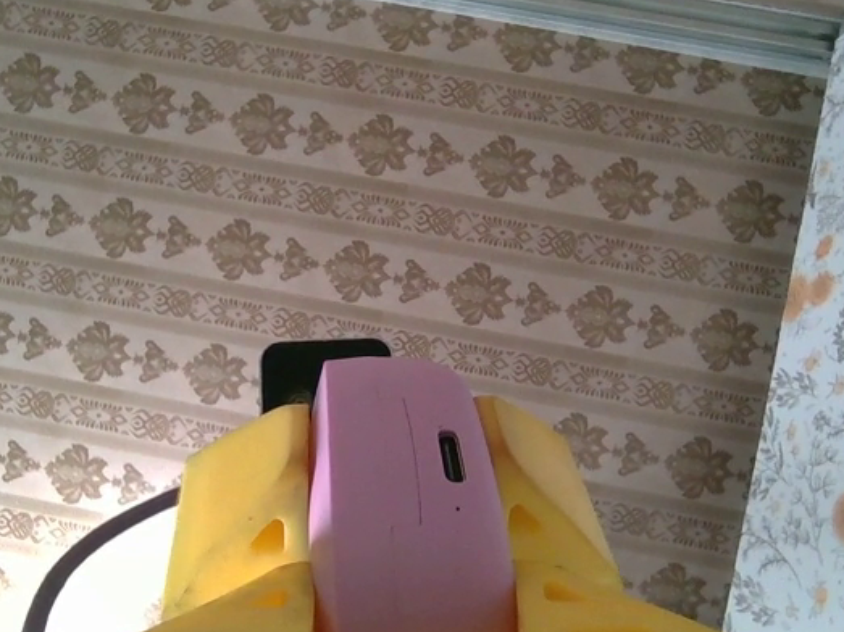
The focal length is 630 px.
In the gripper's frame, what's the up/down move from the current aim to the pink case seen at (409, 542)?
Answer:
1.8 cm up
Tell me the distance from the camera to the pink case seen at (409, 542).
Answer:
7.8 cm
